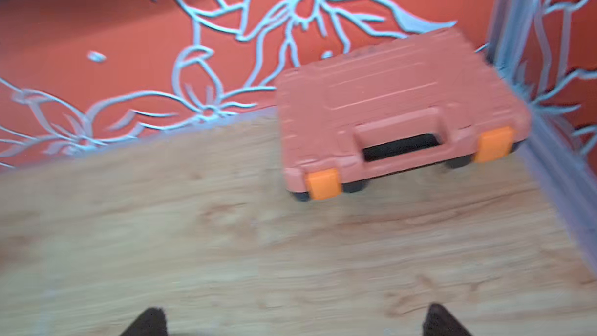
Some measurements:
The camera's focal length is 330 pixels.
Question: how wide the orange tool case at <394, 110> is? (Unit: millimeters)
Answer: 264 millimetres.

